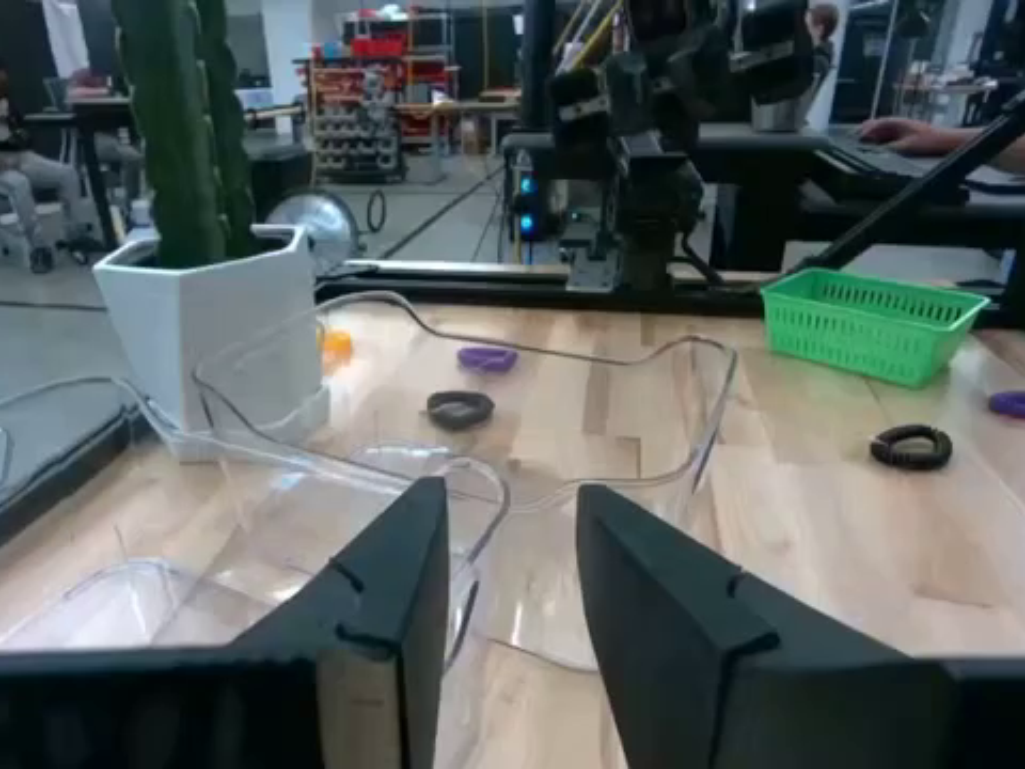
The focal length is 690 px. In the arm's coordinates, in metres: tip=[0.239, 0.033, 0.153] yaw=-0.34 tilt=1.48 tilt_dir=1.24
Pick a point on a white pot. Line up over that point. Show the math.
White pot: at (184, 310)
Where the gripper would land: below the image
Offset right in the image ≈ -0.185 m
Offset up in the image ≈ 0.320 m
Image right, in the arm's axes = (cos(yaw), sin(yaw)) = (cos(-0.34), sin(-0.34)) = (0.943, -0.333)
Image up, in the arm's axes = (-sin(yaw), cos(yaw)) = (0.333, 0.943)
Move = offset right × image right + offset up × image up = -0.185 × (0.943, -0.333) + 0.320 × (0.333, 0.943) = (-0.068, 0.363) m
New position = tip + move = (0.239, 0.033) + (-0.068, 0.363) = (0.171, 0.396) m
Distance to move = √((-0.068)² + 0.363²) = 0.369 m
Lined up before moving (within 0.02 m)? 0.369 ≥ 0.02, so no
